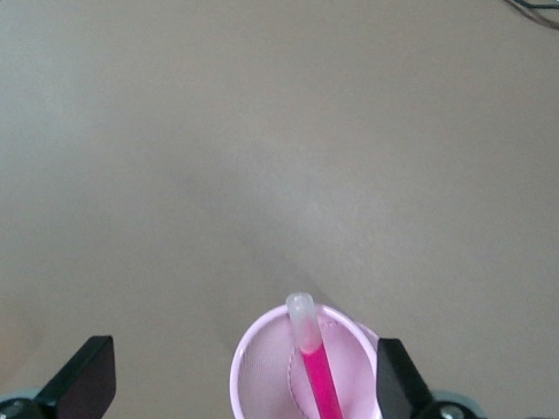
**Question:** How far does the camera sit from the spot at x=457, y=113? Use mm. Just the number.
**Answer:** 358

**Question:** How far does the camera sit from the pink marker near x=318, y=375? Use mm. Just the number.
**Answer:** 274

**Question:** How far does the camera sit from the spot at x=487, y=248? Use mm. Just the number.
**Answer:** 324

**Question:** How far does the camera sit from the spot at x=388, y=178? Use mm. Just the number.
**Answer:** 364

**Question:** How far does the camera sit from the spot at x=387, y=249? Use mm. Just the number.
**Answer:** 349

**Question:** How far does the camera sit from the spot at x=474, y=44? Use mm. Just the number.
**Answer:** 369

